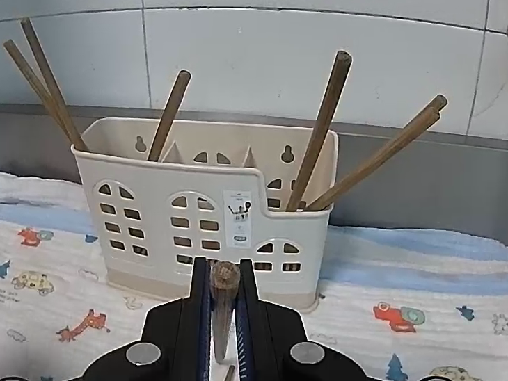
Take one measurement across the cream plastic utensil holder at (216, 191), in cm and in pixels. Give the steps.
Actual span ≈ 18.8 cm
Opposite edges: (88, 205), (328, 220)
Span in the image = √((328 - 88)² + (220 - 205)²) = 240 px
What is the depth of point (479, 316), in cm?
31.4
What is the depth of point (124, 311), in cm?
35.2
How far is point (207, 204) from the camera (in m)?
0.30
